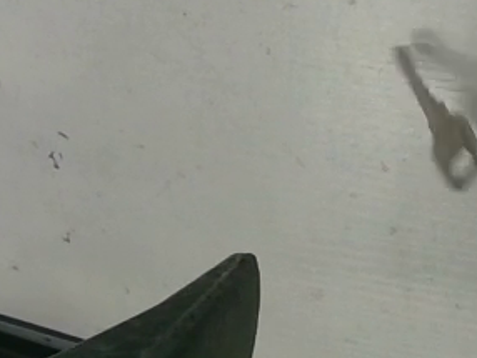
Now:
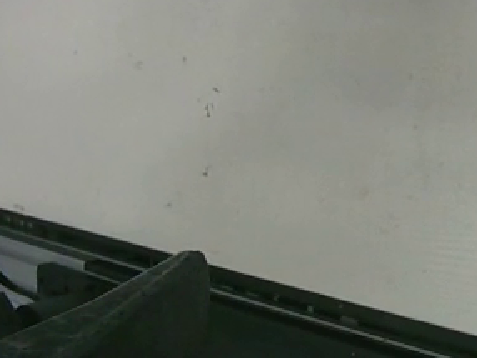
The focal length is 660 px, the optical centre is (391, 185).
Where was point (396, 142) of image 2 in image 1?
[363, 244]
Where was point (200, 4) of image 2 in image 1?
[9, 3]
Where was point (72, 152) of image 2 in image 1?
out of view
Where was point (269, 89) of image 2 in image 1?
[153, 146]
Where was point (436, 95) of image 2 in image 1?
[423, 196]
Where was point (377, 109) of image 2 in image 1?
[332, 199]
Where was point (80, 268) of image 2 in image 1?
out of view
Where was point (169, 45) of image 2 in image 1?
out of view
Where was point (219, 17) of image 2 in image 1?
[47, 29]
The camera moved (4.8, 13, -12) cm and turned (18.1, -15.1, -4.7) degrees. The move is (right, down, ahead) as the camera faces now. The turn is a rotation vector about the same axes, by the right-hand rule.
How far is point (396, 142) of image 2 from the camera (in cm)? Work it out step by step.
In image 1: (363, 244)
Lens distortion: small
With the camera's turn undone = (363, 244) rotated by (-18.1, 15.1, 4.7) degrees = (531, 478)
Parallax in y = 478 - 142 = 336 px
Pixels from centre = 478 - 185 = 293 px
Depth = (focal length · move down - pixels from centre · move ahead) / parallax = (660 · 13 - 293 · (-12)) / 336 = (8580 - (-3516)) / 336 = 12096 / 336 = 36.0 cm
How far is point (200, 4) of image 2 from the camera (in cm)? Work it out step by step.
In image 1: (9, 3)
Lens distortion: too large to triangulate
Depth ≈ 44.0 cm
